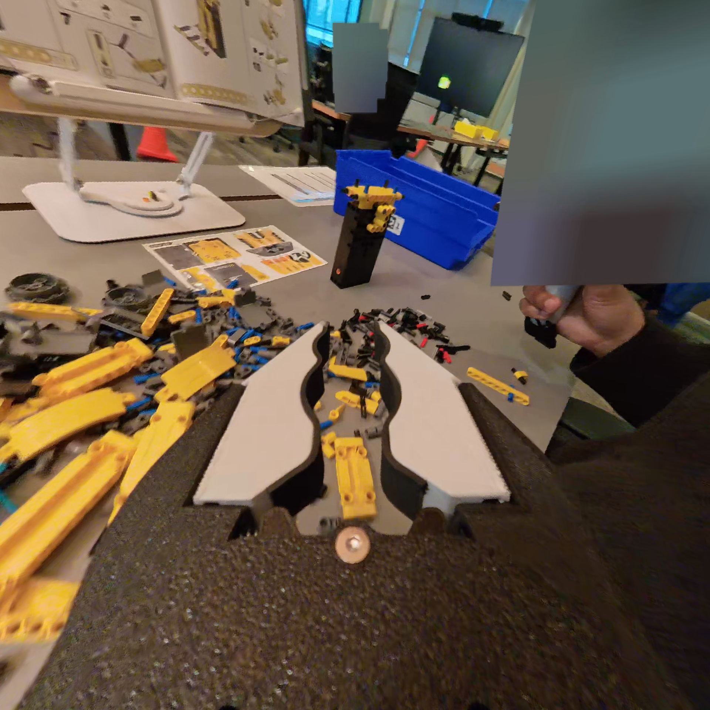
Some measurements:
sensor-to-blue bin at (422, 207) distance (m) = 0.496
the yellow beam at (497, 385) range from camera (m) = 0.328
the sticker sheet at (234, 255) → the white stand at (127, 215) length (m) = 0.147
